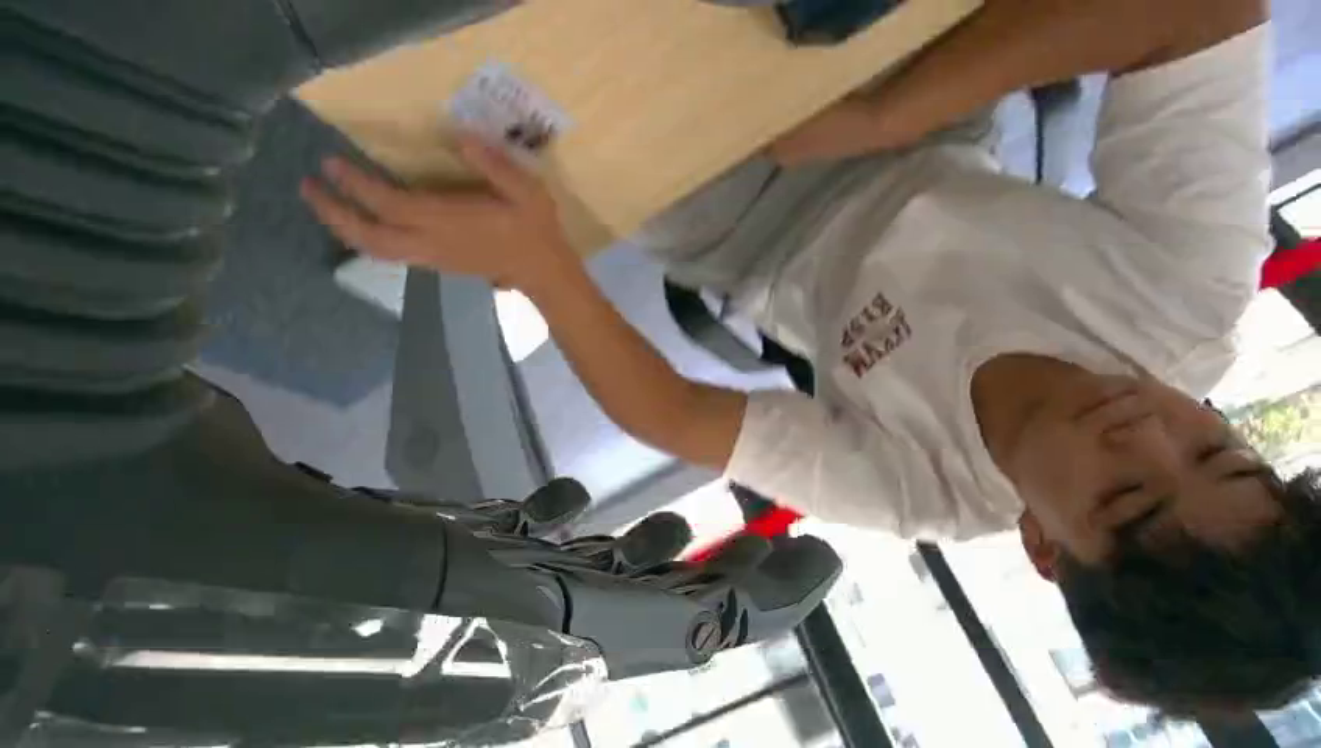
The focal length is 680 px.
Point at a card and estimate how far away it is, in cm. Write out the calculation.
Location: (502, 109)
Endpoints: (466, 84), (547, 145)
Span in the image = sqrt((547 - 466)^2 + (145 - 84)^2) = 101 px
True span ≈ 7.6 cm
Distance from the camera = focal length * true span / span in the image = 680 * 7.6 / 101 = 51.2 cm
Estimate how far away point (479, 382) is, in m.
1.454
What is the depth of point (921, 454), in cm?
70.0
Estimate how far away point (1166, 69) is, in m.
0.558
